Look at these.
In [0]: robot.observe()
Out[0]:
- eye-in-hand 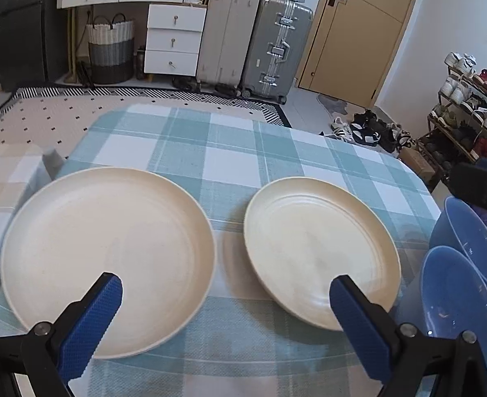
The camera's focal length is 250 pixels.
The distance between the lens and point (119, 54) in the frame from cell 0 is 1.5 m.
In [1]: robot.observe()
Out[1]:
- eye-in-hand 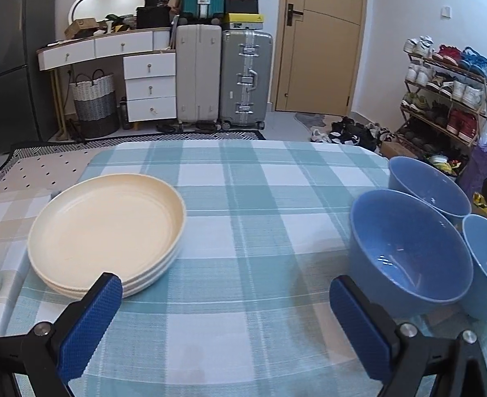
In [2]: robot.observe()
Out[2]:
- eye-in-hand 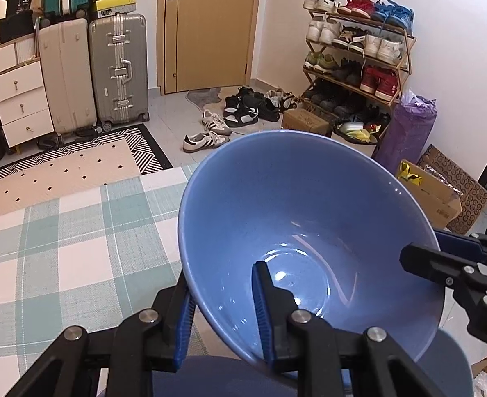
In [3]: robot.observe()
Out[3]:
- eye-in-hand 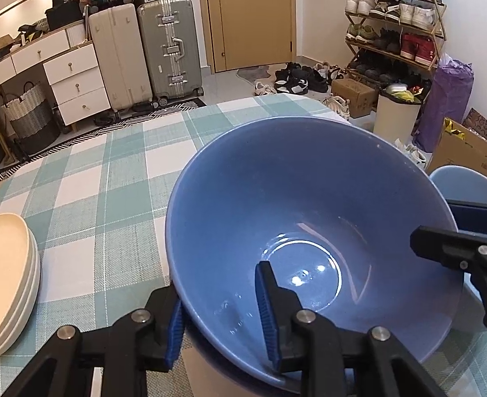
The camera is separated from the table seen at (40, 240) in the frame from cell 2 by 0.3 m.
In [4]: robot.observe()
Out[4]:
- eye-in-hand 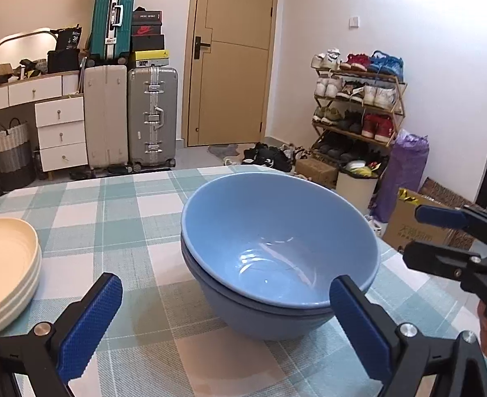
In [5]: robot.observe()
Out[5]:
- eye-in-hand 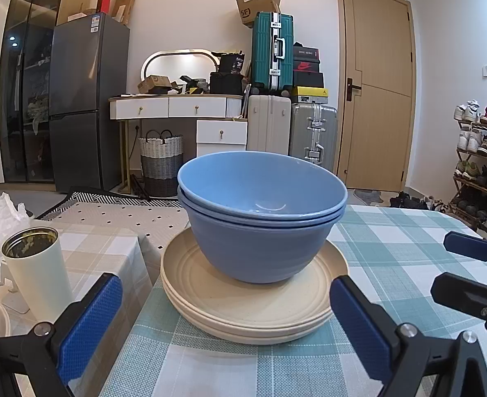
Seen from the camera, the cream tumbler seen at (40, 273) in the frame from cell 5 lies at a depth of 0.2 m.
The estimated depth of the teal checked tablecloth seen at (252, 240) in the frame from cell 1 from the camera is 0.4 m.
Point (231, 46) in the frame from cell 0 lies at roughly 1.6 m from the camera.
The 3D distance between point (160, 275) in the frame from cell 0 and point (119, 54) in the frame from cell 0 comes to 2.0 m.
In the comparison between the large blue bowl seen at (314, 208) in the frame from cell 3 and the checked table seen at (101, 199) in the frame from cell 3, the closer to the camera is the large blue bowl.
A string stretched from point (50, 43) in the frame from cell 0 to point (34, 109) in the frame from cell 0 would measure 0.6 m.
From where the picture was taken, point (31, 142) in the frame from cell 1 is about 1.6 m away.
